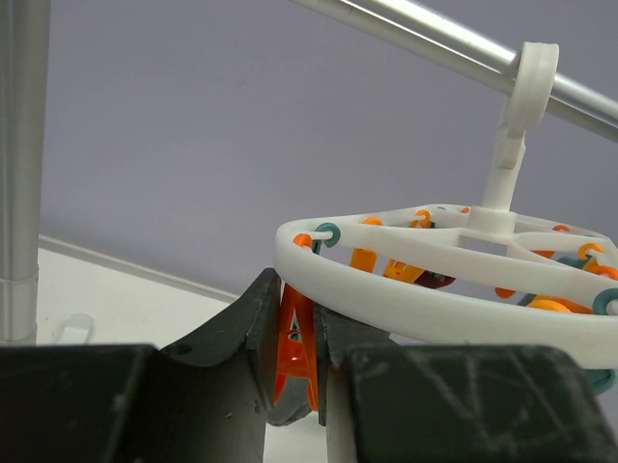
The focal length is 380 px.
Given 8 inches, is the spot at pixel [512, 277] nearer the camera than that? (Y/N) Y
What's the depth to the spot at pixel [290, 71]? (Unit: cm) The z-distance from the camera to the spot at pixel [290, 71] is 45.6 centimeters.
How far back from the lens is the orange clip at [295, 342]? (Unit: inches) The depth of the orange clip at [295, 342] is 5.0 inches.
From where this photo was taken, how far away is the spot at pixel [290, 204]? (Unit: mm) The spot at pixel [290, 204] has a depth from the camera of 577 millimeters.
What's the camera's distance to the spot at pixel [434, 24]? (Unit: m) In this image, the depth of the spot at pixel [434, 24] is roughly 0.154 meters.
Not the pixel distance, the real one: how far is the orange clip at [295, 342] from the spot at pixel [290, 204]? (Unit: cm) The real-world distance between the orange clip at [295, 342] and the spot at pixel [290, 204] is approximately 45.8 centimeters.
